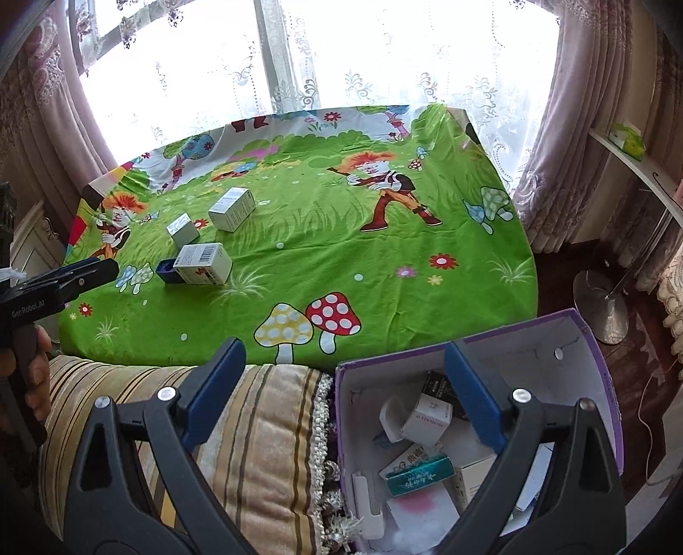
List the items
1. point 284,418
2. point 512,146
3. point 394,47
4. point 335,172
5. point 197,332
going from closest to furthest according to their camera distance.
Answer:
point 284,418 → point 197,332 → point 335,172 → point 394,47 → point 512,146

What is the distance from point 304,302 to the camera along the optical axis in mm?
290

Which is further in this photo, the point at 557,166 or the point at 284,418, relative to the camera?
the point at 557,166

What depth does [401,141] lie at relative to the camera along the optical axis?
21.19 inches

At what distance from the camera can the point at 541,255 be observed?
40.19 inches

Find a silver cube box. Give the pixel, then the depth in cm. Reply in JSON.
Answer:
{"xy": [183, 230], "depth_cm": 36.3}

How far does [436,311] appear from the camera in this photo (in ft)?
0.872

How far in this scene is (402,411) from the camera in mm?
272

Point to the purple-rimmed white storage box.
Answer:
[593,341]

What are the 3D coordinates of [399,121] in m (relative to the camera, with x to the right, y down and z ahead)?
(0.134, -0.363, 0.582)

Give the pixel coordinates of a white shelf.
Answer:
(640, 167)

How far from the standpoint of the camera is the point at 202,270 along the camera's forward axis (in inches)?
11.50

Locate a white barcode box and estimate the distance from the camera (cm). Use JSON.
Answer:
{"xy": [203, 264], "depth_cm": 28.9}

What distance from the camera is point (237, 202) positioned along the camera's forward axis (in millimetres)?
379

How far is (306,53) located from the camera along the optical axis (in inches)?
21.15

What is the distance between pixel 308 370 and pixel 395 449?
15.0 centimetres

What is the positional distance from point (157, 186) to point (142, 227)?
179mm

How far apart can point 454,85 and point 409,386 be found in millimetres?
795

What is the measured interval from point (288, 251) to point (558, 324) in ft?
1.229

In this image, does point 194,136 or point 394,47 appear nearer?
point 394,47

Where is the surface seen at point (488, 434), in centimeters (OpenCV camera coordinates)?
(4.6, 5.5, 6.2)

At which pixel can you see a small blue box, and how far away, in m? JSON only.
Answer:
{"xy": [167, 272], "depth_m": 0.307}

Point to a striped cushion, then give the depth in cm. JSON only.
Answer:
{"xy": [239, 431], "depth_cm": 14.3}
